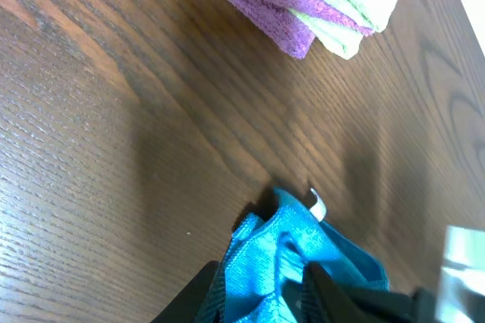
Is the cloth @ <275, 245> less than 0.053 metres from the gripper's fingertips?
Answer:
nope
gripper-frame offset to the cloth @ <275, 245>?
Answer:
right by 0.011 metres, down by 0.076 metres, forward by 0.104 metres
